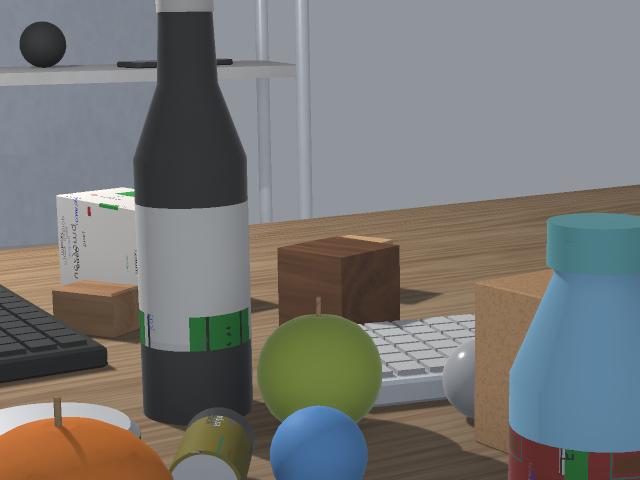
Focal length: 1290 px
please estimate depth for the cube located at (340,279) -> 83.0 cm
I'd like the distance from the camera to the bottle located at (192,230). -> 66.2 cm
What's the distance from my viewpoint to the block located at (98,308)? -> 86.5 cm
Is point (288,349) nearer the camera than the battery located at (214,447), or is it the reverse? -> the battery located at (214,447)
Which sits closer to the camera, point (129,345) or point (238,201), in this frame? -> point (238,201)
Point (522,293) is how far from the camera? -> 60.6 cm
